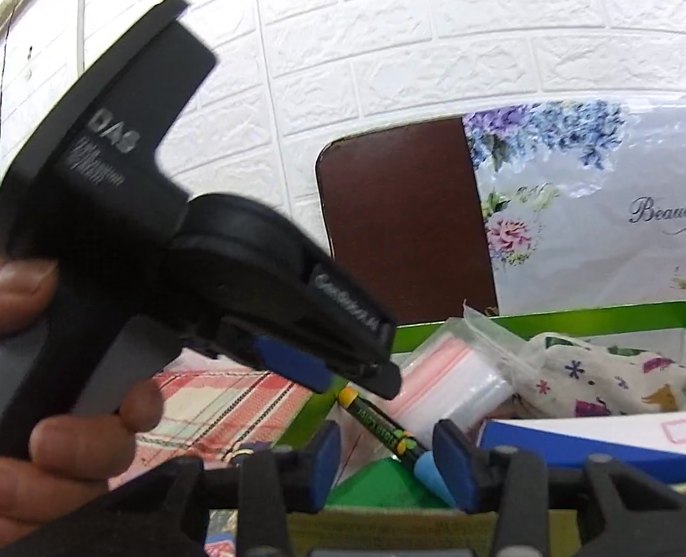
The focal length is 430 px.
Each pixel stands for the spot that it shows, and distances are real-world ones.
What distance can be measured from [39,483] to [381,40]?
1.574 feet

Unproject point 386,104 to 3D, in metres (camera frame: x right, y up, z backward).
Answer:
(0.042, 0.190, -0.440)

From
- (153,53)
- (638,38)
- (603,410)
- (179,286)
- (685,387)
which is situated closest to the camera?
(153,53)

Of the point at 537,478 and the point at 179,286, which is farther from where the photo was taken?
the point at 179,286

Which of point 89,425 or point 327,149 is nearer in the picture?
point 89,425

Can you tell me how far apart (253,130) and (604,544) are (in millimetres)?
517

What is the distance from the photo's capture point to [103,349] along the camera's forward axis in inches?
4.46

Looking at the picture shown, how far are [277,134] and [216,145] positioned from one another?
85 mm

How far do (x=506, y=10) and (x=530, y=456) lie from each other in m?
0.465

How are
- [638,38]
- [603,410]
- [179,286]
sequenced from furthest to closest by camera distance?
[638,38] → [603,410] → [179,286]

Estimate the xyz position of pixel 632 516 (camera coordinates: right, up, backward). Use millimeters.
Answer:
(48, -39, -52)

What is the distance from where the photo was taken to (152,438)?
38.1 centimetres

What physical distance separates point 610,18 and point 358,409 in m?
0.474

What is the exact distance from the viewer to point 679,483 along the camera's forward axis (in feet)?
0.360

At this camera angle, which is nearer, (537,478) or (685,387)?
(537,478)

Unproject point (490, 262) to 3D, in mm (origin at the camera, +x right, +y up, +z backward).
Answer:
(149, 18, -420)

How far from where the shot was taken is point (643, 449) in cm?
12.2

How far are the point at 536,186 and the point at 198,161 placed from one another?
0.402 m

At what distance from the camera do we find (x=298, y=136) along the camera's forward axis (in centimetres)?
47.7

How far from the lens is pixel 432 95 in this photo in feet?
1.391

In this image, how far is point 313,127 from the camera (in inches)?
18.48

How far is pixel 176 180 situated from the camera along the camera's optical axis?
536mm

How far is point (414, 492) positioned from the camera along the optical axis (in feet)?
0.658
